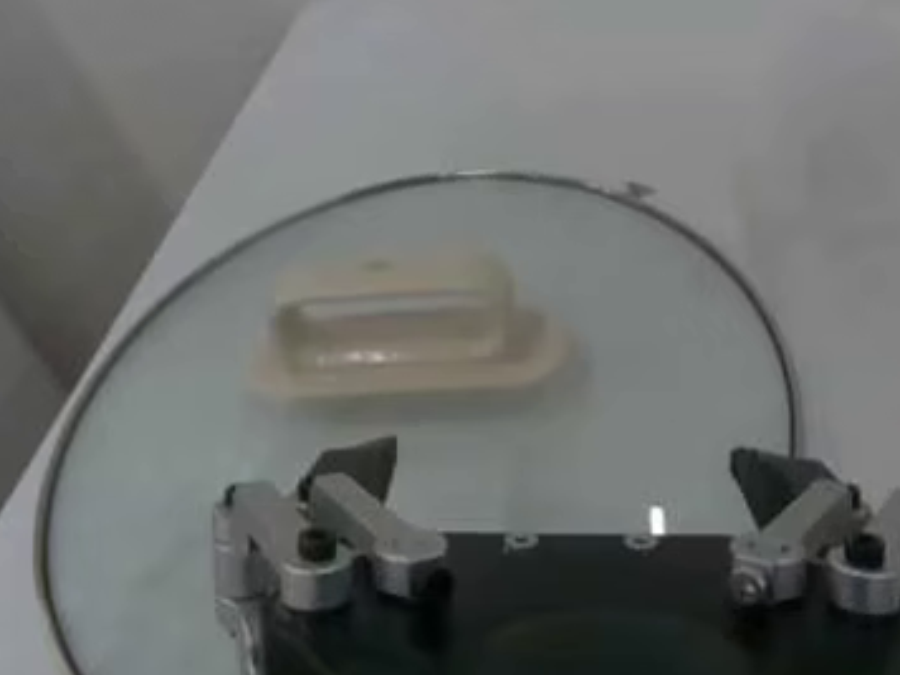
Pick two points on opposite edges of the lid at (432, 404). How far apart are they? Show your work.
Actual size ≈ 28.7 cm
Edges: (37, 555), (746, 286)
Apparent size = sqrt((746 - 37)^2 + (555 - 286)^2) = 758 px
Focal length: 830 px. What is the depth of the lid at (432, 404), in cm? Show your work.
Distance from the camera = focal length * actual size / apparent size = 830 * 28.7 / 758 = 31.4 cm
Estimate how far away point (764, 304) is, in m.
0.338
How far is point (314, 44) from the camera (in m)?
0.575
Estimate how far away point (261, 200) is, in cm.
44.4
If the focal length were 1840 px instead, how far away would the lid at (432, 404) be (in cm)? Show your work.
Distance from the camera = focal length * actual size / apparent size = 1840 * 28.7 / 758 = 69.7 cm
